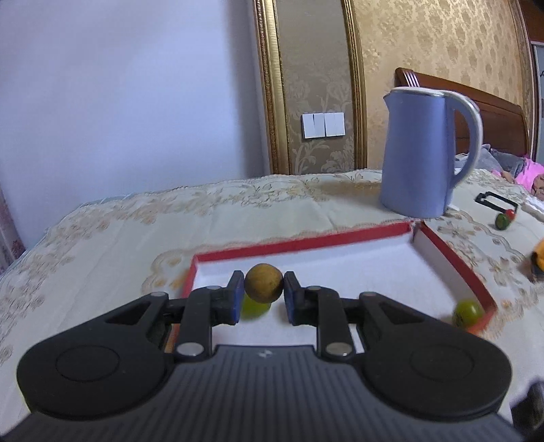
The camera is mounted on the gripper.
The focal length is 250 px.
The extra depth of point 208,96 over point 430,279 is 56.5 cm.
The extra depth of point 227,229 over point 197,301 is 34.5 cm.
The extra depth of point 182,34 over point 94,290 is 40.4 cm.
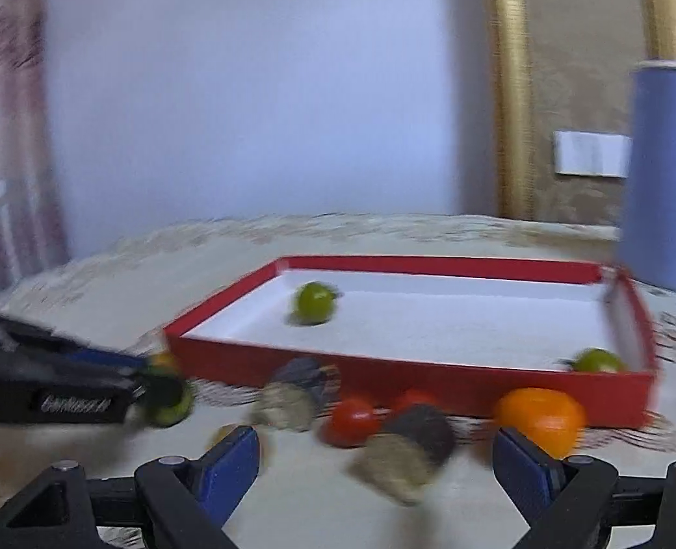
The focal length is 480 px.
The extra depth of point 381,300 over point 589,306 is 5.8 cm.
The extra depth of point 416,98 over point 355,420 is 79.9 cm.
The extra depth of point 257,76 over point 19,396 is 94.7 cm.
